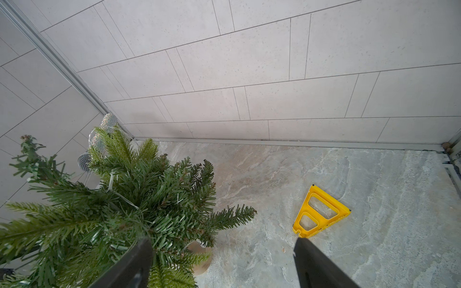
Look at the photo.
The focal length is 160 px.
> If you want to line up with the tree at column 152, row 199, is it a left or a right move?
left
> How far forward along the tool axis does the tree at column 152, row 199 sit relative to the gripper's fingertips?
10.5 cm
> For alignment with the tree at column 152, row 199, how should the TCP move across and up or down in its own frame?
9.6 cm left and 6.2 cm down
